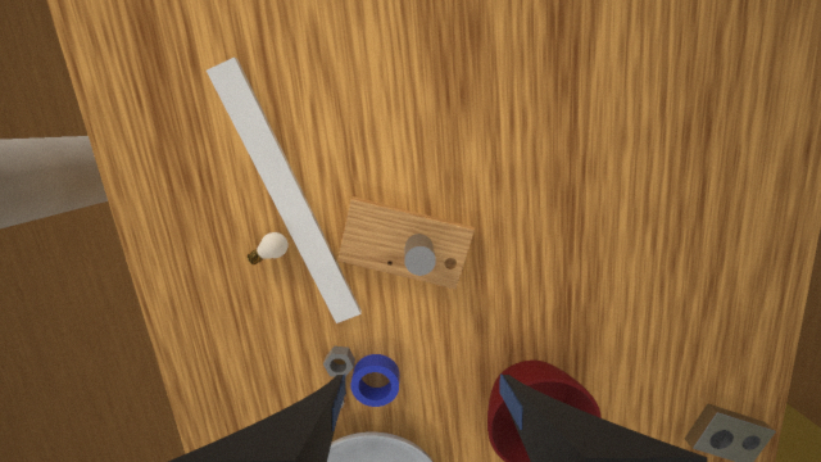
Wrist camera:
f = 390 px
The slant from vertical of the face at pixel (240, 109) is 90 deg.
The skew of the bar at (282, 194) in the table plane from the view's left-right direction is 68 deg.
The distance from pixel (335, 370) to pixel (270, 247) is 0.140 m.
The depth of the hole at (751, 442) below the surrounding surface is 0.007 m.
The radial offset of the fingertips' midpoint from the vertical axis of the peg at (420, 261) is 0.003 m.
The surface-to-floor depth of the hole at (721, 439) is 0.010 m.
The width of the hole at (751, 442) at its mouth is 0.018 m.
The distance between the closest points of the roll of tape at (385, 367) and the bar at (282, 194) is 0.047 m.
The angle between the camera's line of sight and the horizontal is 75 deg.
